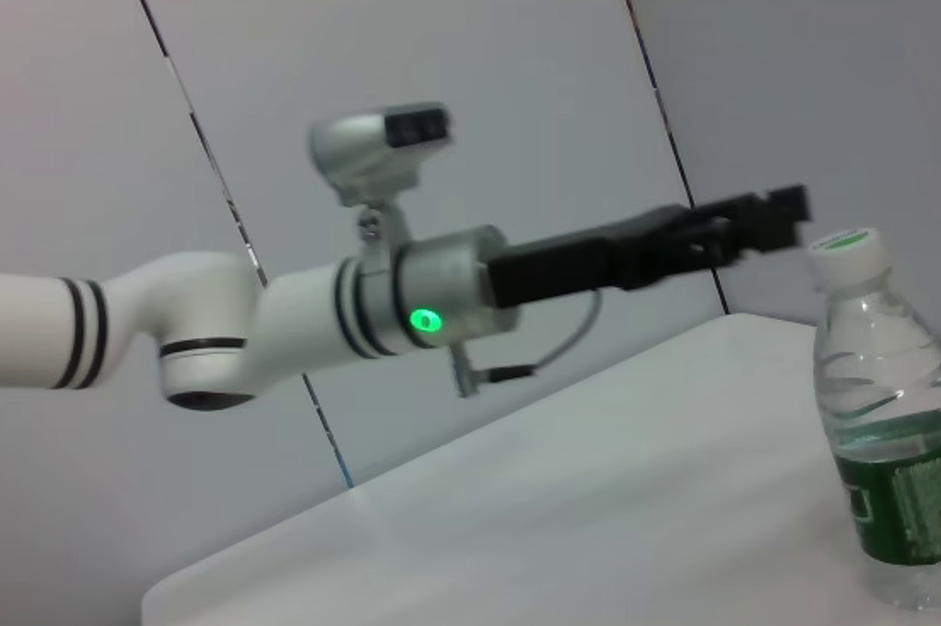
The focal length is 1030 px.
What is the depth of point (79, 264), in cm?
81.0
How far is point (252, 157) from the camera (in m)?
0.838
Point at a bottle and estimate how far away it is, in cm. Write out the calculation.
Position in the image: (883, 376)
Edges: (846, 232), (940, 608)
Size in the image = sqrt((940 - 846)^2 + (608 - 232)^2) = 388 px
Physical size: about 17.9 cm
Distance from the camera = focal length * physical size / size in the image = 1030 * 17.9 / 388 = 47.5 cm
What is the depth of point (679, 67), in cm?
89.9
